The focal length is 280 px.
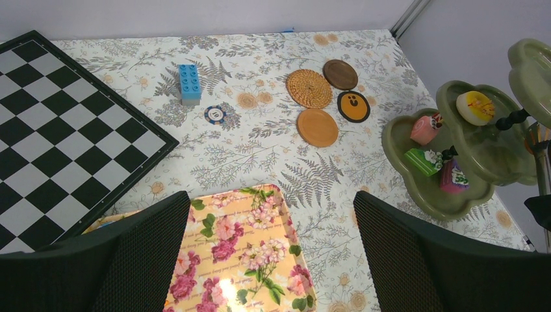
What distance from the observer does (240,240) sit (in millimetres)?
432

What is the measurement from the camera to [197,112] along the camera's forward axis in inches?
20.22

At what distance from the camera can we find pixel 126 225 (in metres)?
0.093

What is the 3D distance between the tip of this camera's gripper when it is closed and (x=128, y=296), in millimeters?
80

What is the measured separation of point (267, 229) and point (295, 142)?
180mm

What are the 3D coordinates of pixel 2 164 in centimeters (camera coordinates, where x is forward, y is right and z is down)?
(37.1, -36.8, 0.8)

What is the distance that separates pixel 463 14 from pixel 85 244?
88.8 centimetres

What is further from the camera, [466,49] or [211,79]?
[466,49]

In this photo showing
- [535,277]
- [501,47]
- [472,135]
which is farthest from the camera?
[501,47]

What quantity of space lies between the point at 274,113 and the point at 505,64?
553mm

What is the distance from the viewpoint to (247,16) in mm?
603

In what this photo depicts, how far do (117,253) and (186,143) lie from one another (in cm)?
41.8

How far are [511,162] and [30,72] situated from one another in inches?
32.43

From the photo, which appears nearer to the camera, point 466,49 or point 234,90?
point 234,90

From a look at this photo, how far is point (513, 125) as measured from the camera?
534 millimetres

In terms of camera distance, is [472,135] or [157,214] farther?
[472,135]

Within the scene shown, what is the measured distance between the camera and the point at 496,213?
2.030 feet

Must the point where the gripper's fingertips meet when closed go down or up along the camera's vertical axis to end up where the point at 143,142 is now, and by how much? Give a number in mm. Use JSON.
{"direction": "up", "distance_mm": 46}

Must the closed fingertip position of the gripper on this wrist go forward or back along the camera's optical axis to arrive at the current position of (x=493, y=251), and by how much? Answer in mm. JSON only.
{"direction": "back", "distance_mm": 84}

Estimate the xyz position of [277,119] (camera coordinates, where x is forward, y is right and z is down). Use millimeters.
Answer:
(558, 1, -78)

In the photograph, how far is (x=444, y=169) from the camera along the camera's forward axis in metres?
0.602

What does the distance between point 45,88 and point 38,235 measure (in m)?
0.231

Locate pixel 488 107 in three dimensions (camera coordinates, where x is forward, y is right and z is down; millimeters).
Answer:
(508, 389, -95)

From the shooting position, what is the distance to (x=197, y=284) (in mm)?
388

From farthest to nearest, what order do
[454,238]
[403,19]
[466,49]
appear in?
1. [403,19]
2. [466,49]
3. [454,238]

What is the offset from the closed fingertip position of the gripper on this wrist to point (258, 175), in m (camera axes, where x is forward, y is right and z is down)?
(0.344, -0.030, 0.010)

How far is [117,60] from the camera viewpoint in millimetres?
513
